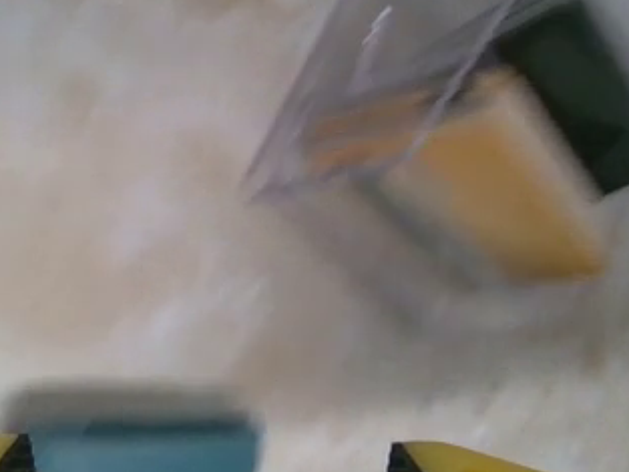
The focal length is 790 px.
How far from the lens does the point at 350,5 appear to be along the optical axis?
24.0 cm

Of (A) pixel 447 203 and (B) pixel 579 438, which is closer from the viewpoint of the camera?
(A) pixel 447 203

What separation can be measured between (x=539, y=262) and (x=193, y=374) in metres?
0.112

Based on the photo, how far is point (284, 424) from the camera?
0.250 meters

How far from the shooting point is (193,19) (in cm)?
19.9

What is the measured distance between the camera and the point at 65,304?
18.5cm

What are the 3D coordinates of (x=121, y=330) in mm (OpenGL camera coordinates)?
(-49, -24, -199)

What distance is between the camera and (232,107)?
0.698 feet

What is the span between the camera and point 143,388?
0.679ft

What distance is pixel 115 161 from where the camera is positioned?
0.620ft

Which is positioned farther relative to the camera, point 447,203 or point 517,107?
point 447,203

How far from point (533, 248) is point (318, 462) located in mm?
97

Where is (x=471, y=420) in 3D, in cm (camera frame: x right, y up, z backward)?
(6.1, -7.3, -32.9)

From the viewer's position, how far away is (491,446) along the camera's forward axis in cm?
34.5

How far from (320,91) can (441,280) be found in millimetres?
96

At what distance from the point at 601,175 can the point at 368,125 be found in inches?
3.21

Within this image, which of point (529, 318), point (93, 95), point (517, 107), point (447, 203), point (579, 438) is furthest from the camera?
point (579, 438)
